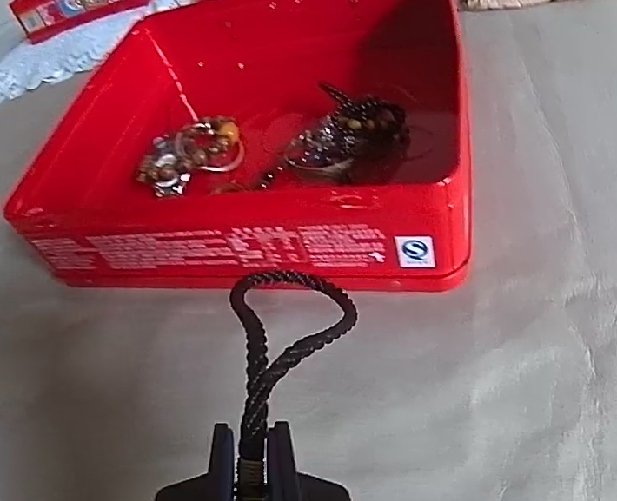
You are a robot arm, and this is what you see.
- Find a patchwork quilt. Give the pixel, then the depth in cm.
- not visible
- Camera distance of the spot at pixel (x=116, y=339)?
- 27.7 cm
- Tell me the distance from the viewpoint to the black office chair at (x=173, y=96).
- black office chair not visible
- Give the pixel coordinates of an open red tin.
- (x=248, y=248)
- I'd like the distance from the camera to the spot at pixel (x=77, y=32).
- 54.0 cm
